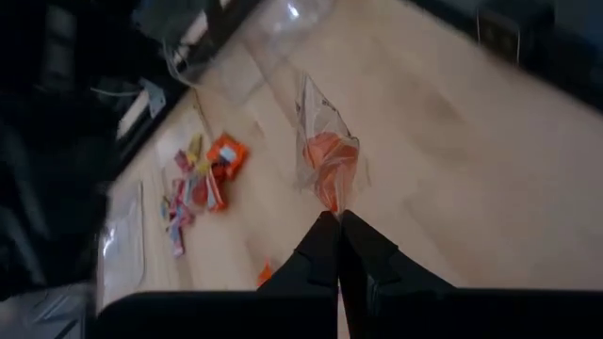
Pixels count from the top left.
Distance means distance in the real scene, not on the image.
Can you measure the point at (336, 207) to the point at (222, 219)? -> 356 millimeters
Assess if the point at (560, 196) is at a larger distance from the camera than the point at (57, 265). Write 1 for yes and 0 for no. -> 1
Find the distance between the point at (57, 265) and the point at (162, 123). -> 571 millimeters
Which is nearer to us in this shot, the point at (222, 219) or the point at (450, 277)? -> the point at (450, 277)
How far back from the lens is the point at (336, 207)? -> 100 millimeters
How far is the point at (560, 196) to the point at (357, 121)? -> 191 millimeters
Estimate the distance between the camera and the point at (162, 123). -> 644 millimeters
